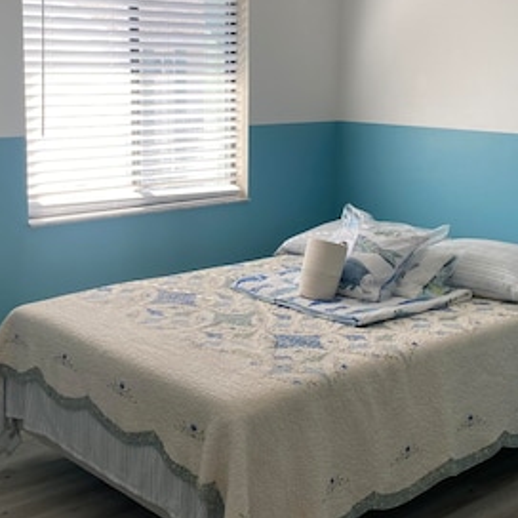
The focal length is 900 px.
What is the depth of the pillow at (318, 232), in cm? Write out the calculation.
Edge pixels: (274, 253), (341, 227)
Actual size ≈ 31.8 cm
Size in pixels = √((341 − 274)² + (253 − 227)²) = 72 px
Depth = focal length × actual size ÷ size in pixels = 900 × 31.8 ÷ 72 = 397.5 cm
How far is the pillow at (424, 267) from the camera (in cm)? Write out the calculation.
Edge pixels: (444, 243), (399, 296)
Actual size ≈ 27.8 cm
Size in pixels = √((444 − 399)² + (296 − 243)²) = 70 px
Depth = focal length × actual size ÷ size in pixels = 900 × 27.8 ÷ 70 = 357.4 cm
